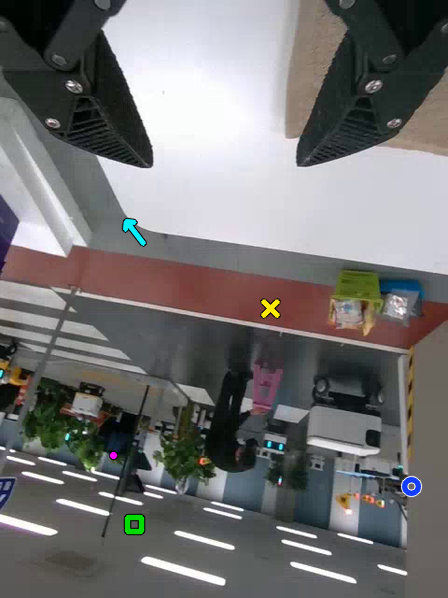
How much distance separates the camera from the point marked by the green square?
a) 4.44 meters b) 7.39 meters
b
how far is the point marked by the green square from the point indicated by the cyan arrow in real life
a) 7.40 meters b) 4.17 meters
a
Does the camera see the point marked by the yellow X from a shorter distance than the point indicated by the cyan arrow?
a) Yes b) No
b
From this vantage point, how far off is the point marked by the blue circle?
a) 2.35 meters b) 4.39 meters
a
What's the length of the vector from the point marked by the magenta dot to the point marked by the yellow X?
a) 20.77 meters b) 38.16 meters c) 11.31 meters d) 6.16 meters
c
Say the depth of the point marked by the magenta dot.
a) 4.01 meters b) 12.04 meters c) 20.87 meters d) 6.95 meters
b
